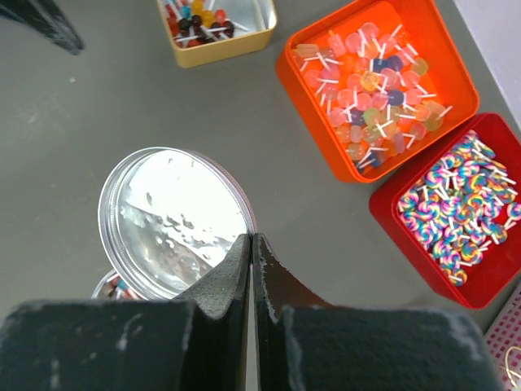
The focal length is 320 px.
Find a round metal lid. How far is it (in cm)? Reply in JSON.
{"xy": [174, 212], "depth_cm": 16.5}
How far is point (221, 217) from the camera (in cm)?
15.8
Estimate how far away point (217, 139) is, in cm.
38.3
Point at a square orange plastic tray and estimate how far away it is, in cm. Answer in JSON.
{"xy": [448, 79], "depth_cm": 39.9}
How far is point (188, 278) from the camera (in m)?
0.17
